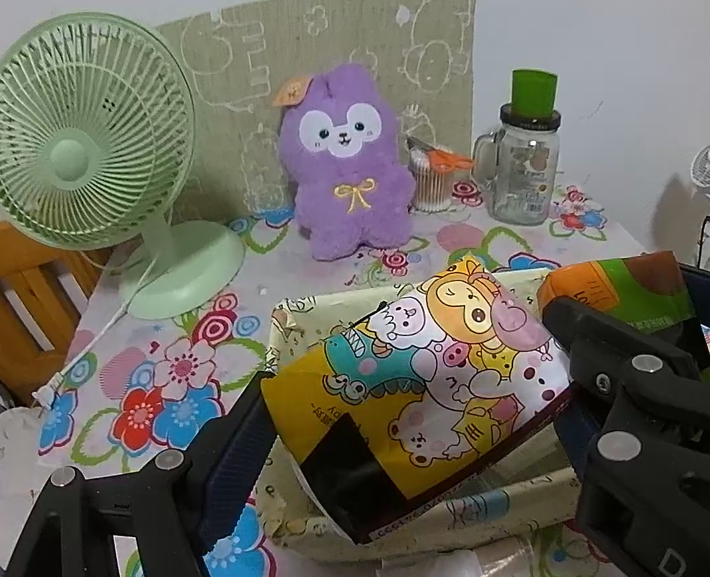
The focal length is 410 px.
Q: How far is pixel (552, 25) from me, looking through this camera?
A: about 43.0 cm
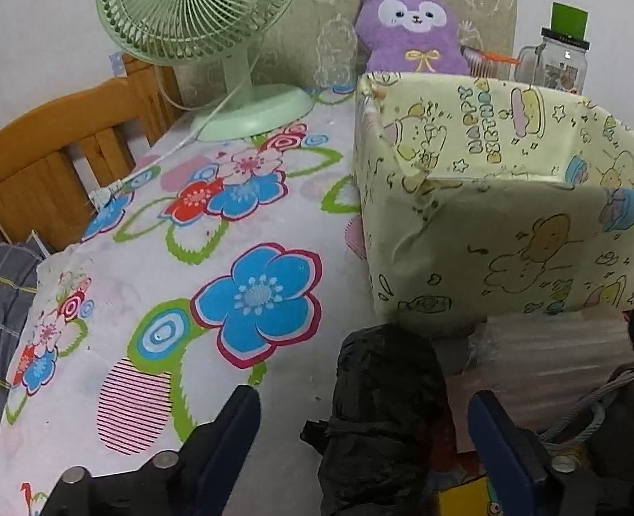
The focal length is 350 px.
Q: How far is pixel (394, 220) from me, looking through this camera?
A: about 12.3 cm
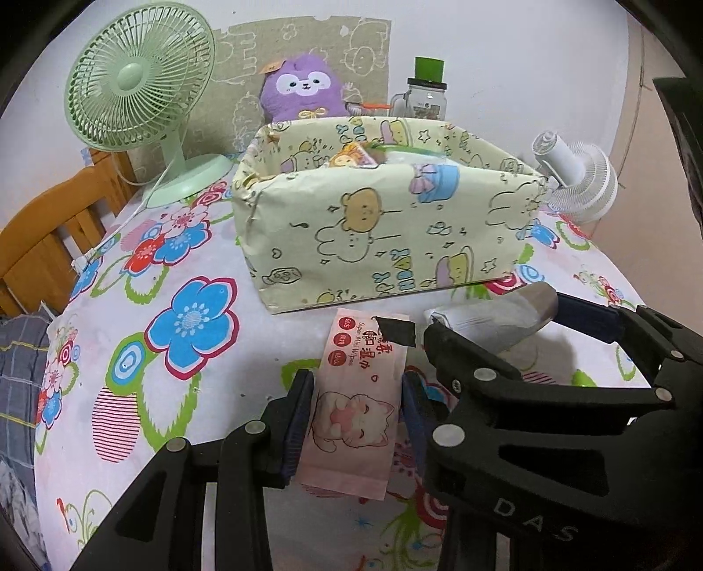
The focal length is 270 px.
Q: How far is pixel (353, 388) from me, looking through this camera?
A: about 11.7 cm
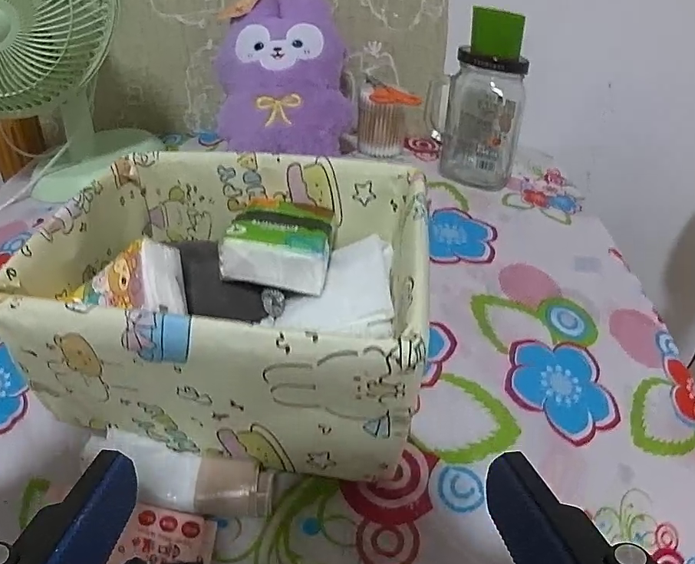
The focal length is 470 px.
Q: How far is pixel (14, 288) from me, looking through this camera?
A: about 18.5 cm
